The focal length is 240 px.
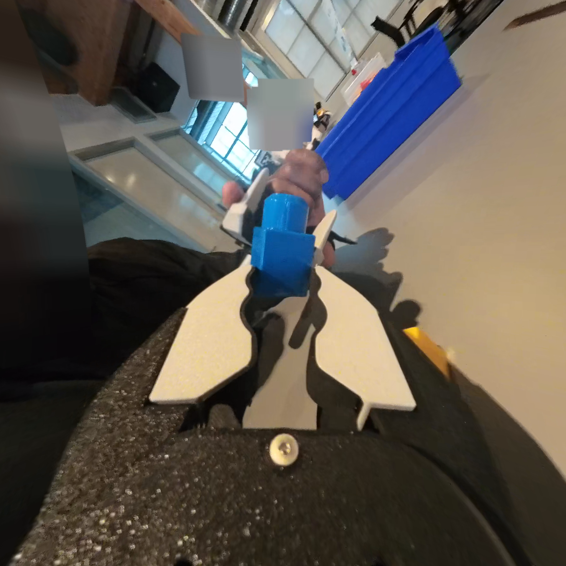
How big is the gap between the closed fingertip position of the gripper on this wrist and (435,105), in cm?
50.4

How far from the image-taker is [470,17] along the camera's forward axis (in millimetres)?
3173

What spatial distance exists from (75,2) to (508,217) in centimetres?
393.3

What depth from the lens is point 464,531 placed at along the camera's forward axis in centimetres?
3.9

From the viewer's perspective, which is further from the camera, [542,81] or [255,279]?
[542,81]

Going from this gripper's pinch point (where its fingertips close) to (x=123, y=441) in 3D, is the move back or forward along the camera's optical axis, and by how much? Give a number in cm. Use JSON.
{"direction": "back", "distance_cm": 9.0}

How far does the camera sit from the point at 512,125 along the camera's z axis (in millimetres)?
258

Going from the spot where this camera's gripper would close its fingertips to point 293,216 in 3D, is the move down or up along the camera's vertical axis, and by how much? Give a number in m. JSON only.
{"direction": "up", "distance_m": 0.026}

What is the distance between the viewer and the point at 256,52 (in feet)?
16.205

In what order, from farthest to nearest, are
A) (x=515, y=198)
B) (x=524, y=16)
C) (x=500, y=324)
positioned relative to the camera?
(x=524, y=16)
(x=515, y=198)
(x=500, y=324)

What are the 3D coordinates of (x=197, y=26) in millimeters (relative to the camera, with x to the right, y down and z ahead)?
(-1171, -3534, 3270)

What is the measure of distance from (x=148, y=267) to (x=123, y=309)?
0.090 metres

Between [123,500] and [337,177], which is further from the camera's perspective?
[337,177]

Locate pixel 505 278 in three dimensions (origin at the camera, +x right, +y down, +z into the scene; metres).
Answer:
(0.161, -0.003, 0.172)

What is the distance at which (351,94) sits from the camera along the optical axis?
168.9cm

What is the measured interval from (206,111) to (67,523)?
5756 millimetres

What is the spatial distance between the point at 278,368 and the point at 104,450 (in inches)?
11.98

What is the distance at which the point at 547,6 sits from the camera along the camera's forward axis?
34.3 centimetres

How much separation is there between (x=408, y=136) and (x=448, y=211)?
0.983 ft

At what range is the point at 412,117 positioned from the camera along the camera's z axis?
441 millimetres

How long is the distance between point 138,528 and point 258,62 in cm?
672.9

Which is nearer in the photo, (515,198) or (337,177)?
(515,198)

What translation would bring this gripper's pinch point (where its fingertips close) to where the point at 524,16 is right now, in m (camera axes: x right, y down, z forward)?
(0.387, -0.416, 0.237)

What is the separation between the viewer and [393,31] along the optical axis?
3.073 m

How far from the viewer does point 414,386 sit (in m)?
0.065

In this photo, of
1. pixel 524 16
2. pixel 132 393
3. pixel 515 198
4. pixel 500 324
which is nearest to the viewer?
pixel 132 393

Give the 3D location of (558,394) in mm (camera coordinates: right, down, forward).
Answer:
(139, 56, 120)
